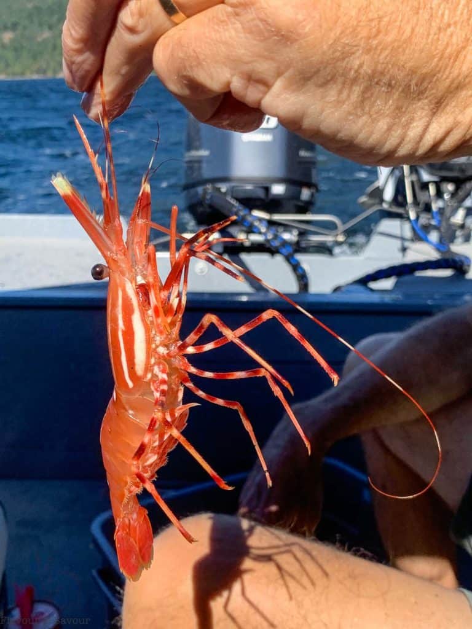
[INFO] camera-to-black plastic tub distance: 170 cm.
[INFO] estimated depth of the outboard motor located at column 249, row 168: 264 cm.
[INFO] estimated depth of the surface at column 48, row 365: 176 cm.
[INFO] the surface at column 257, row 394 observed depth: 182 cm.
[INFO] depth of the surface at column 270, row 70: 91 cm.
